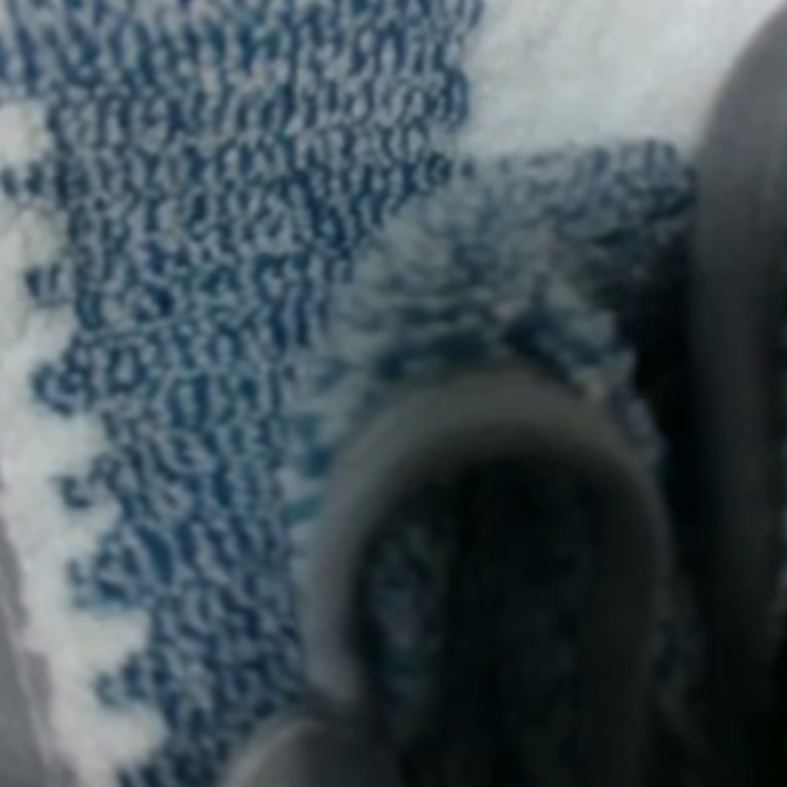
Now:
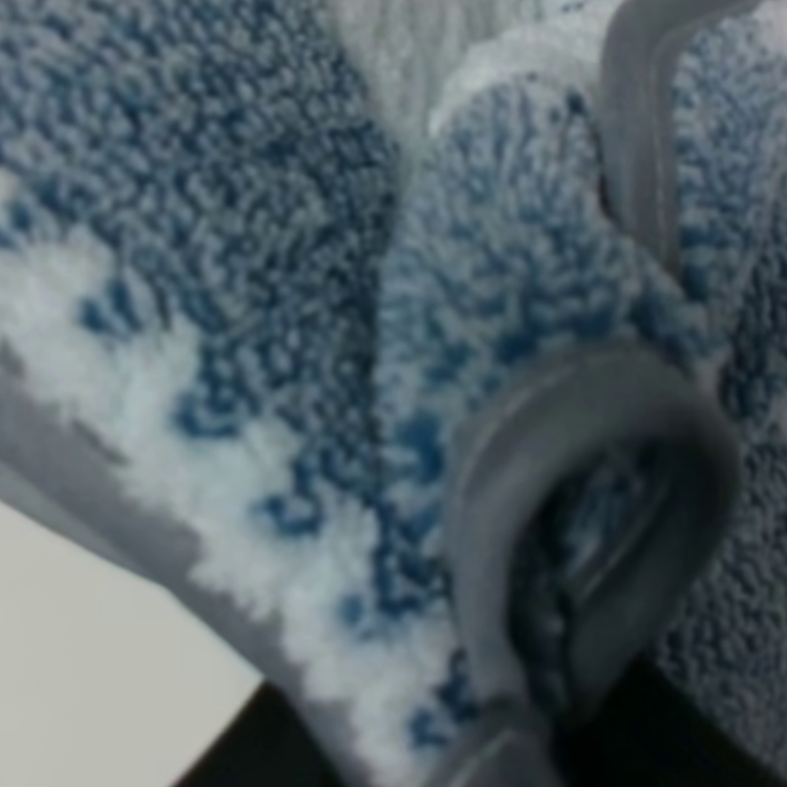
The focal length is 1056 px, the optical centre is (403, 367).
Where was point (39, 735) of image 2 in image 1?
out of view
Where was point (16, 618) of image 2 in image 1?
out of view
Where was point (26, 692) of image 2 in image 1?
out of view
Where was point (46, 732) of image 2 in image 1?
out of view
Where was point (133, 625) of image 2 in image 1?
out of view
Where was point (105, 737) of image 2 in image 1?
out of view
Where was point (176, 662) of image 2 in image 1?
out of view
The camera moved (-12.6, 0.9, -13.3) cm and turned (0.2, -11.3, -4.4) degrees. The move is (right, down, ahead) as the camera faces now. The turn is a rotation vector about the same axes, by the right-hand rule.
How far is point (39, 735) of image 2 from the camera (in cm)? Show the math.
In image 1: out of view, so can't triangulate
Depth by eye: about 22.5 cm
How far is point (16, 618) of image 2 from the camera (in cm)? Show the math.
In image 1: out of view, so can't triangulate
Depth by eye: about 22.3 cm
